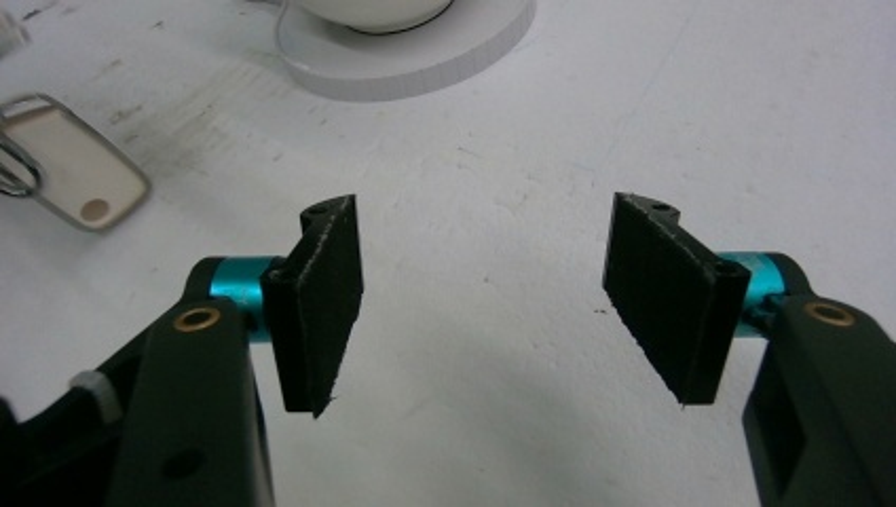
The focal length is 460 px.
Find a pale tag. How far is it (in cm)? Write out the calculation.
Pixel: (79, 180)
Edge pixels: (48, 207), (85, 124)
Apparent size = √((85 - 48)² + (207 - 124)²) = 91 px
Real size ≈ 4.4 cm
Distance from the camera = focal length × real size / apparent size = 460 × 4.4 / 91 = 22.2 cm
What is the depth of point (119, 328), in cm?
19.8
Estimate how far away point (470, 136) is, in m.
0.227
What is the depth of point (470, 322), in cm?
17.1
